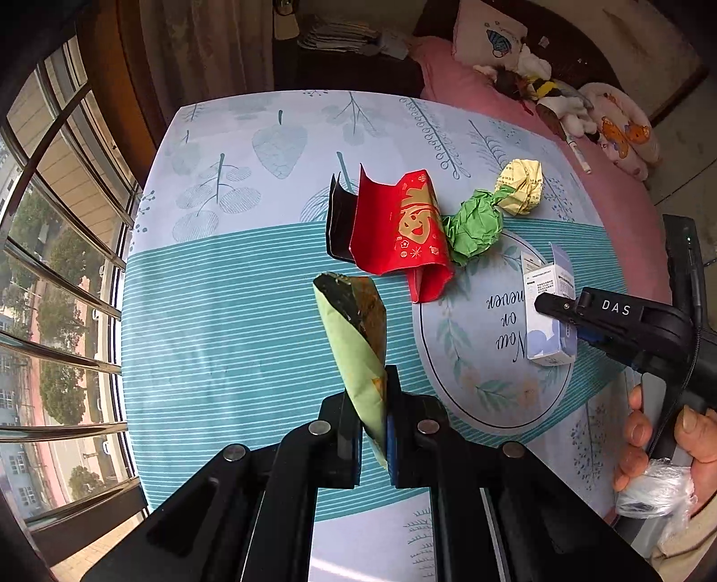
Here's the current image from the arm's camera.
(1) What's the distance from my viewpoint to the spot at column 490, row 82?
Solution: about 0.755 m
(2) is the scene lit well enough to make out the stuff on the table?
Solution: yes, it's bright enough
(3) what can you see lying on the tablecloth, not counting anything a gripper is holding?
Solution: a red packet, a black piece beside it, crumpled green and yellow paper
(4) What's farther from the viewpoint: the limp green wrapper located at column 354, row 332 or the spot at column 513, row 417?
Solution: the spot at column 513, row 417
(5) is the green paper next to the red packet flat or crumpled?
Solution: crumpled up
